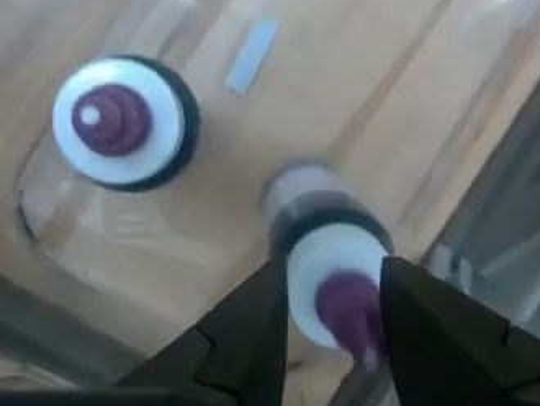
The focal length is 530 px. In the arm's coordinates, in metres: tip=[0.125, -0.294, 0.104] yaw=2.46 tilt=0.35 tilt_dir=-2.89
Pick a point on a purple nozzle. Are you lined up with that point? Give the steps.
Purple nozzle: at (112, 110)
Spot straight below the gripper: (257, 215)
Offset right in the image ≈ -0.045 m
Offset up in the image ≈ 0.035 m
Image right, in the arm's axes = (cos(yaw), sin(yaw)) = (cos(2.46), sin(2.46)) = (-0.777, 0.630)
Image up, in the arm's axes = (-sin(yaw), cos(yaw)) = (-0.630, -0.777)
Move = offset right * image right + offset up * image up = -0.045 * (-0.777, 0.630) + 0.035 * (-0.630, -0.777) = (0.013, -0.056) m
Target = tip + move = (0.125, -0.294) + (0.013, -0.056) = (0.138, -0.350) m
Distance to move = sqrt(0.013^2 + (-0.056)^2) = 0.057 m
Lined up (within 0.02 m)? 0.057 >= 0.02, so no
